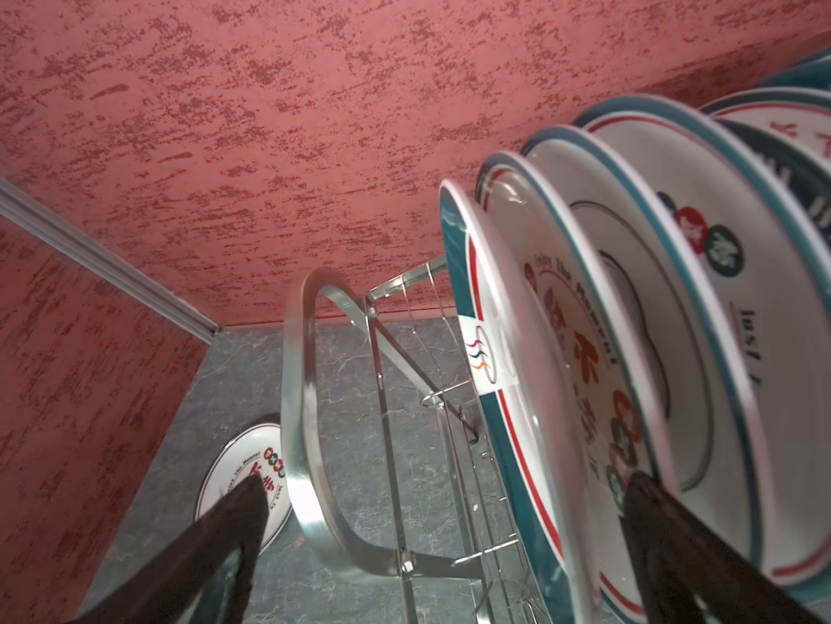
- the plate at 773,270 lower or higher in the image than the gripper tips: Higher
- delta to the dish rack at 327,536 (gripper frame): Left: 0.05 m / down: 0.06 m / forward: 0.03 m
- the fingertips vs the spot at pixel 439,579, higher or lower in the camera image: Higher
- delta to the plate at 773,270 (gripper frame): Right: 0.10 m / up: 0.05 m / forward: 0.04 m
